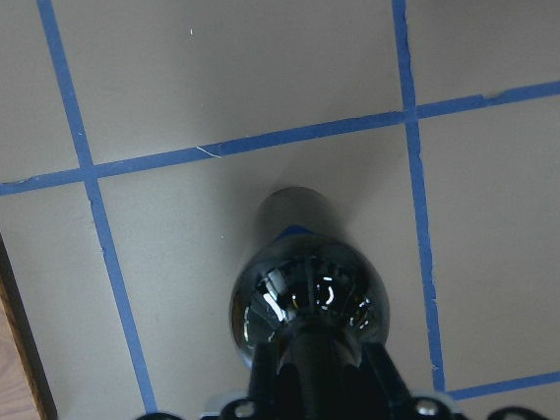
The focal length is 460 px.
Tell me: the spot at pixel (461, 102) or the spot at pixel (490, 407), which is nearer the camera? The spot at pixel (461, 102)
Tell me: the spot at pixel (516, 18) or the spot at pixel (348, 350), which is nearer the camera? The spot at pixel (348, 350)
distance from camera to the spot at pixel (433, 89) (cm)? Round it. About 33 cm
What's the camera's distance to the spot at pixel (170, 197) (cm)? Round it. About 35 cm
